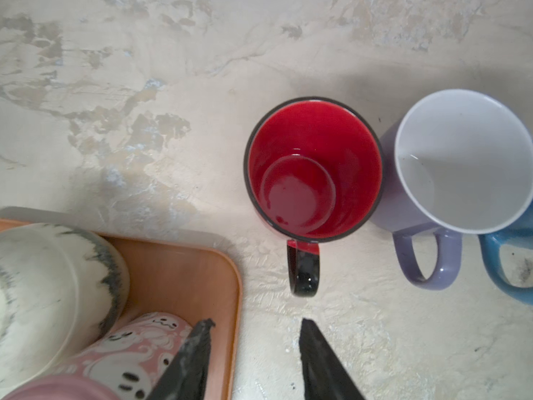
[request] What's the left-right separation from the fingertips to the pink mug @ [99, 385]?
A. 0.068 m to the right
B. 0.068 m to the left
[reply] B
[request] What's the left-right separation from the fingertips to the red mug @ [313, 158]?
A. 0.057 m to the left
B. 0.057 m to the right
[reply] B
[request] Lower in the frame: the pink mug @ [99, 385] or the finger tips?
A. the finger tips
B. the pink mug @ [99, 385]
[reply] B
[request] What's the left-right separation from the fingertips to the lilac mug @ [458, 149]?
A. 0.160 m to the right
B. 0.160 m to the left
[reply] A
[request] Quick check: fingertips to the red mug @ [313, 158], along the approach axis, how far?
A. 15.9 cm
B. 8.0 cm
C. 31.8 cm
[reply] A
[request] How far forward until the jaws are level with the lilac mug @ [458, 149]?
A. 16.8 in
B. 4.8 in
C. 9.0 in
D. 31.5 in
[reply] B
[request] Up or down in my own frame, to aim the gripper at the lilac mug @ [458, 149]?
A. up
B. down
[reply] A
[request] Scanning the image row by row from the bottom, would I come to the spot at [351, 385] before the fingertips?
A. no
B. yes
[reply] B
